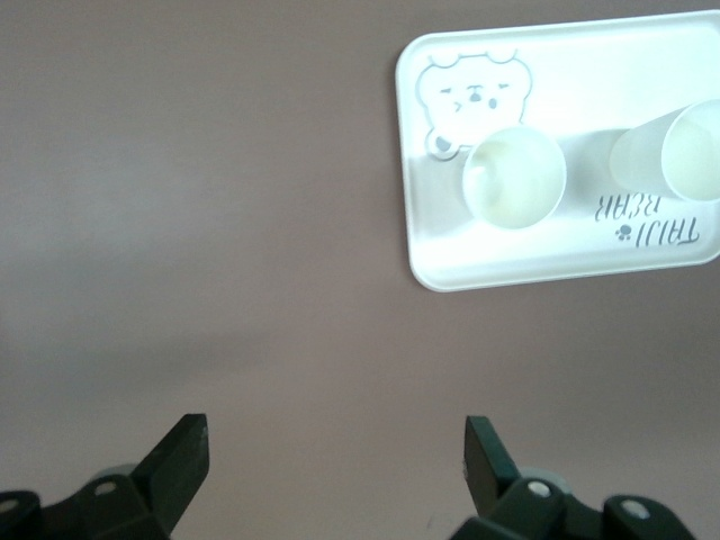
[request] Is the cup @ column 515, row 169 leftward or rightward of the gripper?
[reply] right
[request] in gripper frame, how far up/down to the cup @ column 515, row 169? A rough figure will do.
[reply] up: 14 cm
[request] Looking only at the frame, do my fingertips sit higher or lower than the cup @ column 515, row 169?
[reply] lower
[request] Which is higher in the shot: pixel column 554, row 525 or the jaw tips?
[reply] the jaw tips
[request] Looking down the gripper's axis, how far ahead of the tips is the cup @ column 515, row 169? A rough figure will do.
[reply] approx. 24 cm
